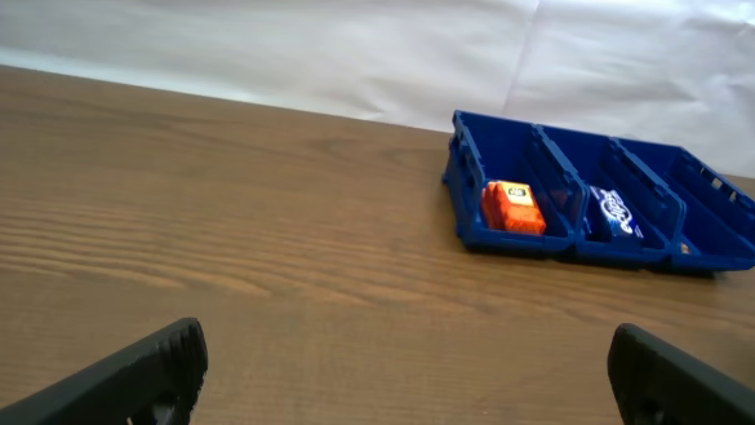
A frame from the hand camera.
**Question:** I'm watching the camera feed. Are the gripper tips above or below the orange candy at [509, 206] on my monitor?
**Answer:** Below.

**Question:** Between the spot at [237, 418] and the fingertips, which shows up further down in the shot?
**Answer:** The spot at [237, 418].

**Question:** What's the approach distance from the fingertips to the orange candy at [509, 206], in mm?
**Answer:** 282 mm.

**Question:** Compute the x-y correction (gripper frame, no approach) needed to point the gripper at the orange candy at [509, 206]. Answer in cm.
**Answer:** 8.5 cm to the right, 11.2 cm down.

